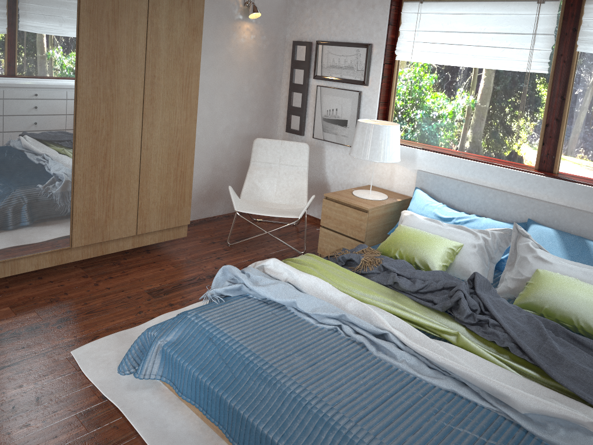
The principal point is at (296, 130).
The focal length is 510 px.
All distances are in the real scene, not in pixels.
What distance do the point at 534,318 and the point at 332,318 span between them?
927 mm

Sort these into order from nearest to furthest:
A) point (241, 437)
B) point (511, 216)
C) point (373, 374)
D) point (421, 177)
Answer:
point (241, 437) → point (373, 374) → point (511, 216) → point (421, 177)

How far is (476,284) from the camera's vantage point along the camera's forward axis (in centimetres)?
252

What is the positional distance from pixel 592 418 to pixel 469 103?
247 cm

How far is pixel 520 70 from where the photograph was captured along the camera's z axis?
141 inches

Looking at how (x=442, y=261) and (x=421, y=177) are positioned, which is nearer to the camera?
(x=442, y=261)

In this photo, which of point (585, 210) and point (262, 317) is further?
point (585, 210)

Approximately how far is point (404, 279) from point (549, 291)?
29.7 inches

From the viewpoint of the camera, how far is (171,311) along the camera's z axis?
2.97 meters

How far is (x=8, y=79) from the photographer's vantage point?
2.76 m

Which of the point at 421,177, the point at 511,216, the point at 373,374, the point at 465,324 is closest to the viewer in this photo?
the point at 373,374

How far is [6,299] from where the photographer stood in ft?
9.60

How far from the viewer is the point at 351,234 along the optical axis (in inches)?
148

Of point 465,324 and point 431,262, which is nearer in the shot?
point 465,324

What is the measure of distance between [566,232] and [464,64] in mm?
1394

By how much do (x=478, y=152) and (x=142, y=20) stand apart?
261 cm

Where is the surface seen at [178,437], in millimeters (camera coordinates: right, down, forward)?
(-469, 1215, 2001)

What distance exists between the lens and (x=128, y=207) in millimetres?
3411

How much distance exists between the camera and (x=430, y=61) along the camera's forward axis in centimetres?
406

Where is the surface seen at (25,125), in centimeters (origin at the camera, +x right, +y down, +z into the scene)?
(-154, -3, 287)

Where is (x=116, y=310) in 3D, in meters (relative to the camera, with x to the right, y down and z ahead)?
(-1.04, 1.04, 2.92)

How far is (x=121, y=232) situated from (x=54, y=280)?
0.49 metres

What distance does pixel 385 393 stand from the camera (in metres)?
1.94
